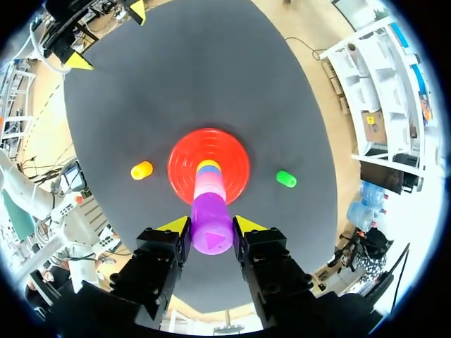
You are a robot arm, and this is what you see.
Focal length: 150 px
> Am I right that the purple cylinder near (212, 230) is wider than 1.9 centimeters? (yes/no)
Yes.
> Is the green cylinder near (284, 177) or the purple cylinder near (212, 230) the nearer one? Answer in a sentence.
The purple cylinder is closer.
